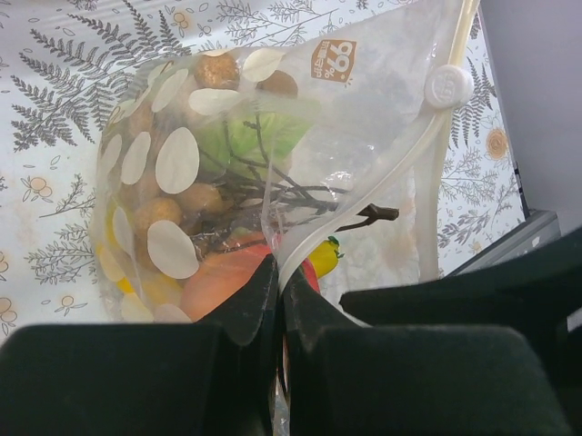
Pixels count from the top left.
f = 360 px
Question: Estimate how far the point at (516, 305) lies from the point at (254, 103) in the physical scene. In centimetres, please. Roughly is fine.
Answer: The distance from the point at (254, 103) to the point at (516, 305) is 14 centimetres.

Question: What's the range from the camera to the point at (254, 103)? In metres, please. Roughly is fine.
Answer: The camera sees the point at (254, 103) at a depth of 0.16 metres.

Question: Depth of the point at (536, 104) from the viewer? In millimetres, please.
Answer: In camera coordinates, the point at (536, 104) has a depth of 475 millimetres.

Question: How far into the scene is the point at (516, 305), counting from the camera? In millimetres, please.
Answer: The distance from the camera to the point at (516, 305) is 135 millimetres.

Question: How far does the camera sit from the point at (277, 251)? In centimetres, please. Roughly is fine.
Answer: Measured from the camera, the point at (277, 251) is 13 centimetres away.

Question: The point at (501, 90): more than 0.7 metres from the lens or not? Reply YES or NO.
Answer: NO

